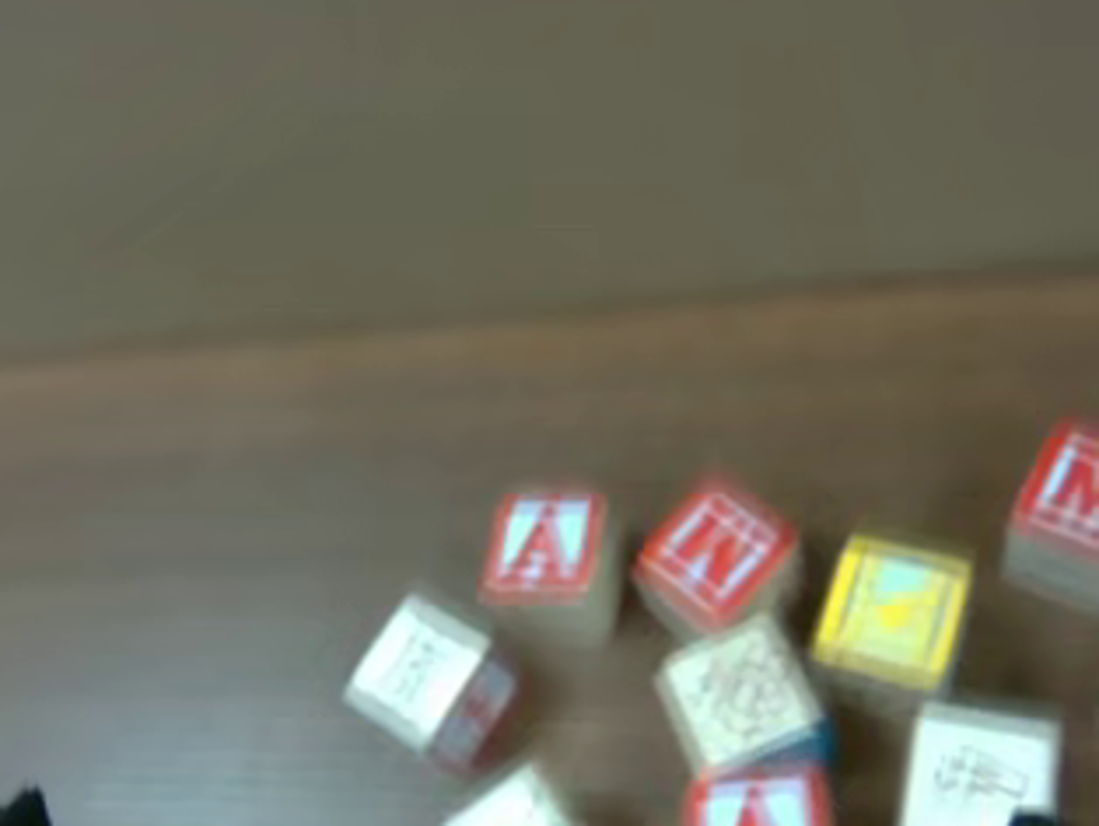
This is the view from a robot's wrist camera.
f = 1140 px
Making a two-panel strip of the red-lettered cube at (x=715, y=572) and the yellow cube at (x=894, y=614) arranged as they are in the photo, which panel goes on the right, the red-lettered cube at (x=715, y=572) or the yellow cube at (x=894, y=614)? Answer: the yellow cube
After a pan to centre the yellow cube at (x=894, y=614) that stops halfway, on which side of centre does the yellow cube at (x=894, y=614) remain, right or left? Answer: right
